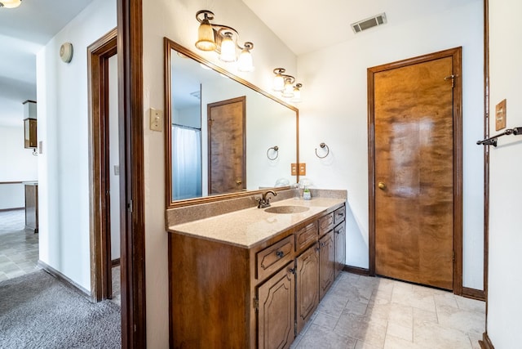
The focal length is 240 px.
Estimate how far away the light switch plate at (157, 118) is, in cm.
129.0
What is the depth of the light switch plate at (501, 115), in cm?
123.4
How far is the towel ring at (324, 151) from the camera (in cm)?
268.8
